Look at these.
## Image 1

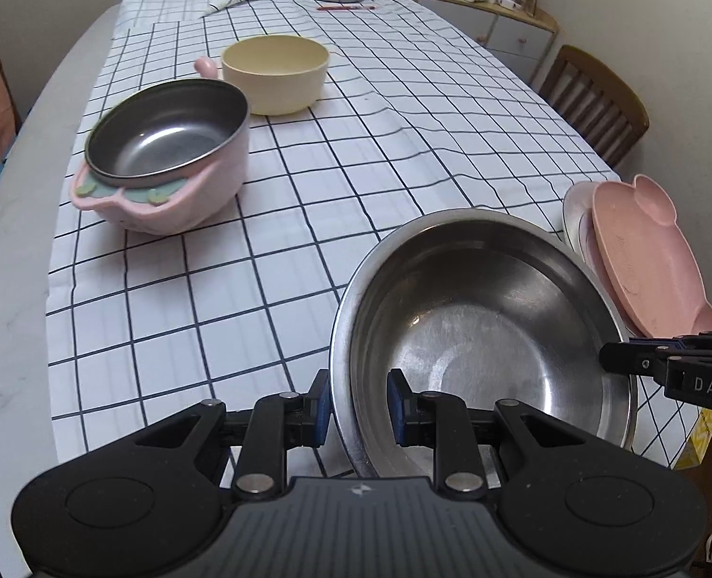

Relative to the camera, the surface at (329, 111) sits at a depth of 13.4 inches.
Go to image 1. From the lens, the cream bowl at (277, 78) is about 10.8 inches away.
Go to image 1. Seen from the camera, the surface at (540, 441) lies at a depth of 3.1 inches.
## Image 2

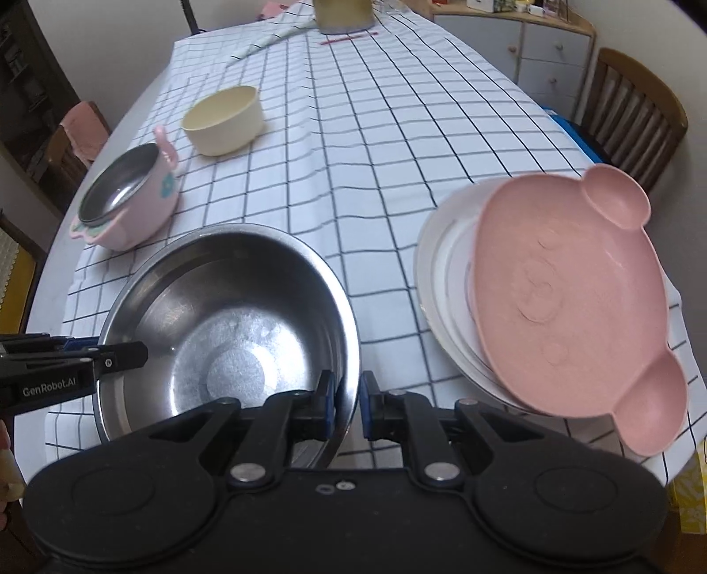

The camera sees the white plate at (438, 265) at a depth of 9.2 inches.
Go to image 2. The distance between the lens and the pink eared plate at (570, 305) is 7.9 inches.
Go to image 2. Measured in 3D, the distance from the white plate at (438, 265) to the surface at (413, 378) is 3.3 inches.
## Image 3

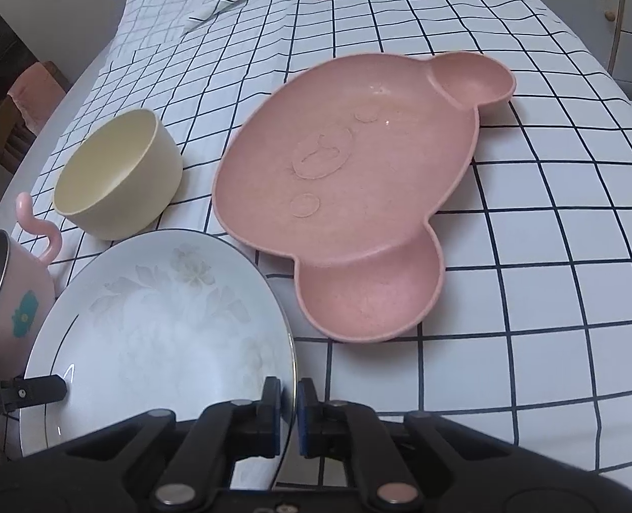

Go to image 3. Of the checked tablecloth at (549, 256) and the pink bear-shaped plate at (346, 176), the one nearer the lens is the checked tablecloth.
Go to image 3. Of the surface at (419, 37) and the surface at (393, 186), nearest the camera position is the surface at (393, 186).
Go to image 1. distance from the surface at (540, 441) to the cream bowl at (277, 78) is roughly 12.7 inches
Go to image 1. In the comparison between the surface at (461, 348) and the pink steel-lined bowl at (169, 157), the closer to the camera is the surface at (461, 348).
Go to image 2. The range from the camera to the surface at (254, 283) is 7.4 inches.
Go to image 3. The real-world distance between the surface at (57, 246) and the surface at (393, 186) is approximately 10.9 inches.
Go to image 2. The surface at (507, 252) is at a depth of 8.9 inches.
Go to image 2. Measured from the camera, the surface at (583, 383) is 6.6 inches away.
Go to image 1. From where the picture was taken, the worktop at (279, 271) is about 9.4 inches away.
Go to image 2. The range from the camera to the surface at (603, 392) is 6.2 inches.
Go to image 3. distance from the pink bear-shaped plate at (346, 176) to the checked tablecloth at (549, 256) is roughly 5.4 inches
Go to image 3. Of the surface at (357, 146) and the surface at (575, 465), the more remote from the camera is the surface at (357, 146).
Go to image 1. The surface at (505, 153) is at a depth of 14.3 inches.
